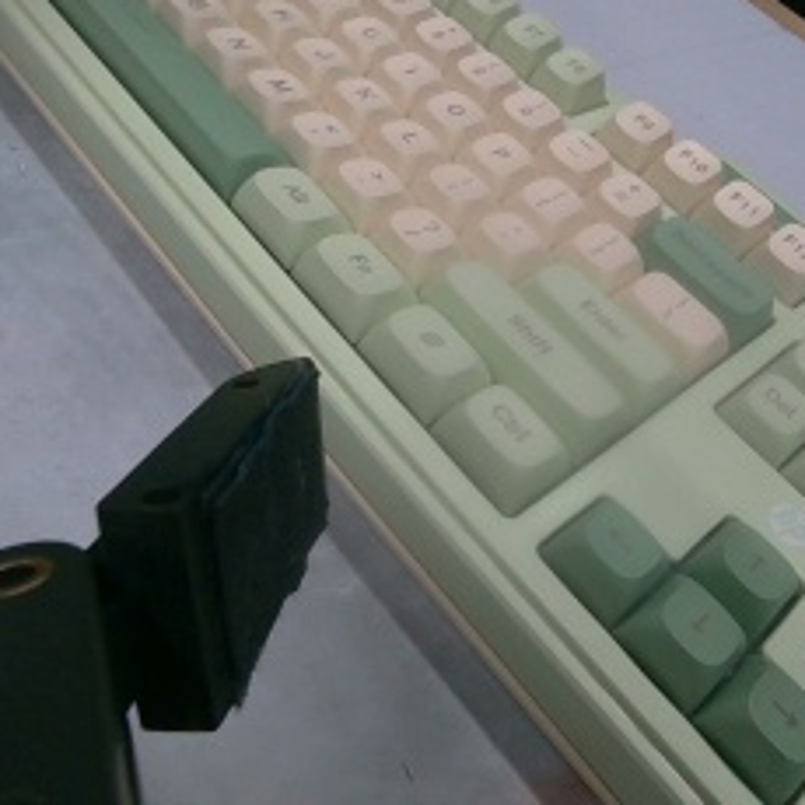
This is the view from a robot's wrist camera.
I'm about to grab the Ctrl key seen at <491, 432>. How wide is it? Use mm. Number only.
22

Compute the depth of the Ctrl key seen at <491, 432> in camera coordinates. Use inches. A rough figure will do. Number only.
6

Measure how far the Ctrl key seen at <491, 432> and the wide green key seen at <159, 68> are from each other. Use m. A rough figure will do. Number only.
0.12

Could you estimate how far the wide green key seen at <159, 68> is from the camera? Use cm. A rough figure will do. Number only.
18

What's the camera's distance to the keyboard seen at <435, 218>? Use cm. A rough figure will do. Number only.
17

